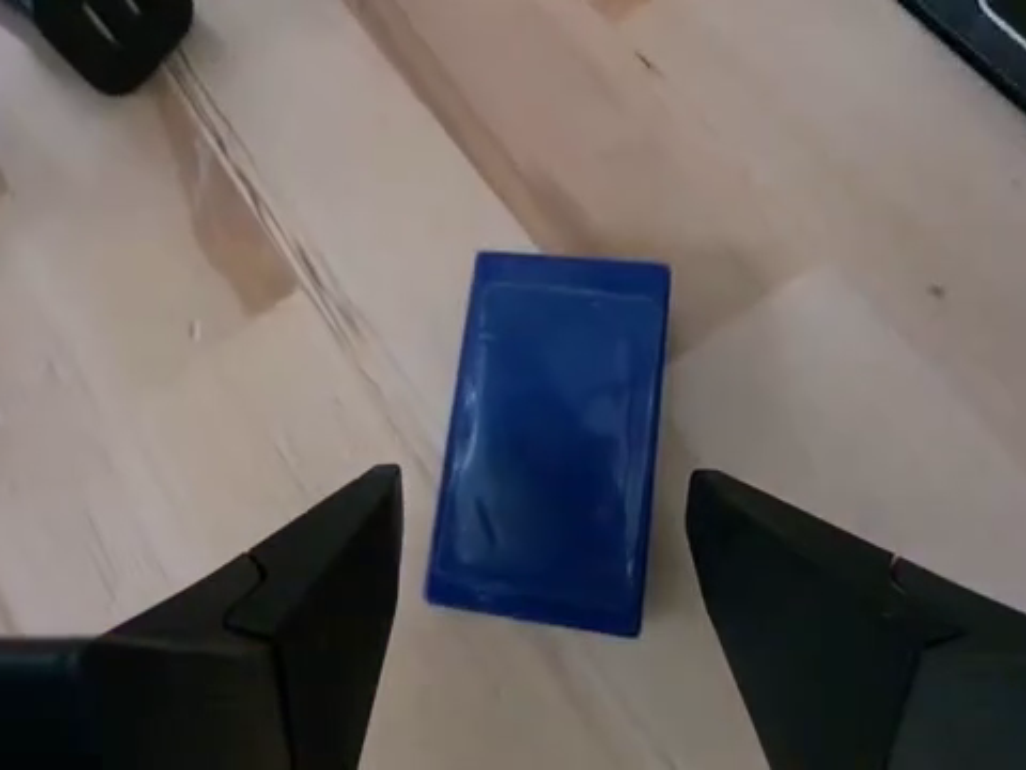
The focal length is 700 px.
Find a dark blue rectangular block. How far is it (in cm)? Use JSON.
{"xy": [552, 441], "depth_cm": 11.2}
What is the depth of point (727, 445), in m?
0.125
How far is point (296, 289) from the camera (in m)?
0.143
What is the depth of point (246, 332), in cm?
14.1
